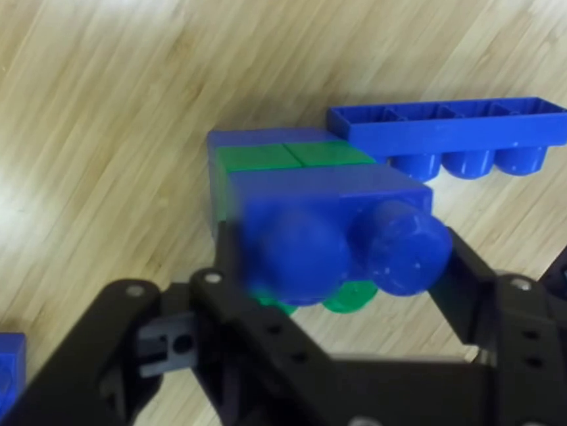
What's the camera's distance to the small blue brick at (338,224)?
Roughly 0.152 metres.

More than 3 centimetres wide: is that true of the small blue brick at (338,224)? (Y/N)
Y.

